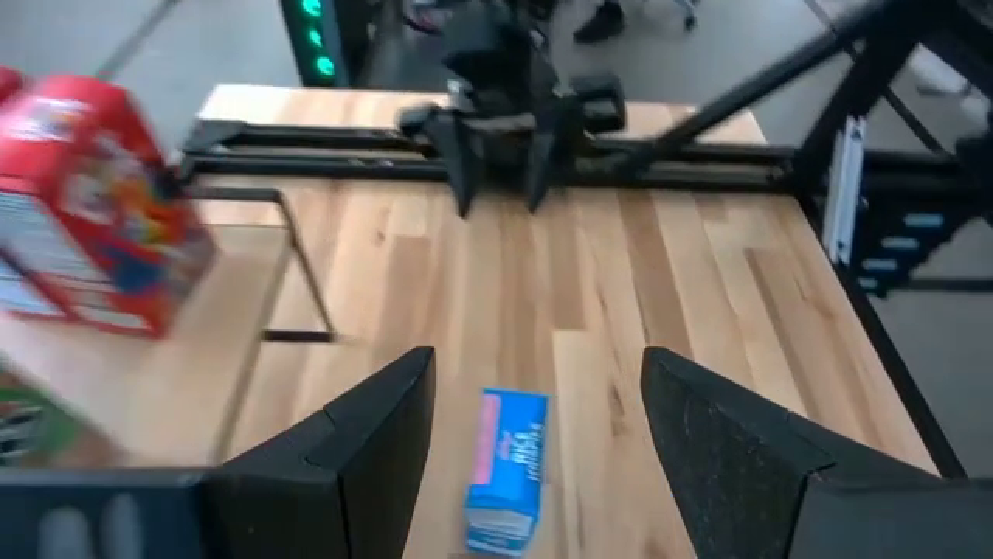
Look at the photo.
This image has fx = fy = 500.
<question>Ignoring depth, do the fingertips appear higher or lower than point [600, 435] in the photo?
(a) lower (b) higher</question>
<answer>b</answer>
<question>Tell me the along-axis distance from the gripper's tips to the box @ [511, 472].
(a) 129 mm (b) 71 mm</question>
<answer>a</answer>
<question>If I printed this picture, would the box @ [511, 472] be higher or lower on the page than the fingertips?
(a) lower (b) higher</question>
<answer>a</answer>
